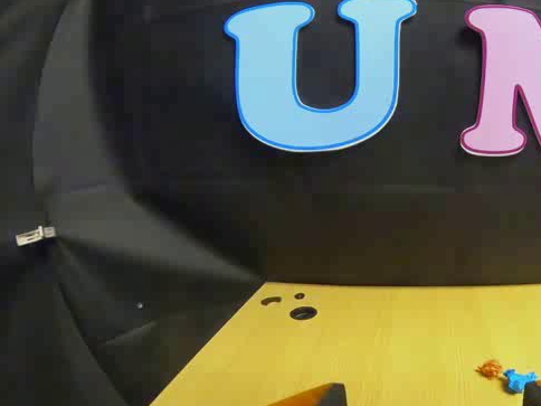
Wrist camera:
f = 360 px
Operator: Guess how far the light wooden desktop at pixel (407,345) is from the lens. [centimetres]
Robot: 47.2cm
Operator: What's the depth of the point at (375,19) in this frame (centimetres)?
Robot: 49.7cm
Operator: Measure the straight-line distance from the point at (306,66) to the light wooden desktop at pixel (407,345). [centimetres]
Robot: 53.1cm
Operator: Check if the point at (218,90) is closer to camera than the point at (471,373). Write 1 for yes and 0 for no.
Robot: 0
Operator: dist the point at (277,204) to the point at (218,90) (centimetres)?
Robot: 26.5cm
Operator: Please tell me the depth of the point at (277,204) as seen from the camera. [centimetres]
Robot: 67.7cm
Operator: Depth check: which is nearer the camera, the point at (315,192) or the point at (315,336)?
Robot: The point at (315,336)
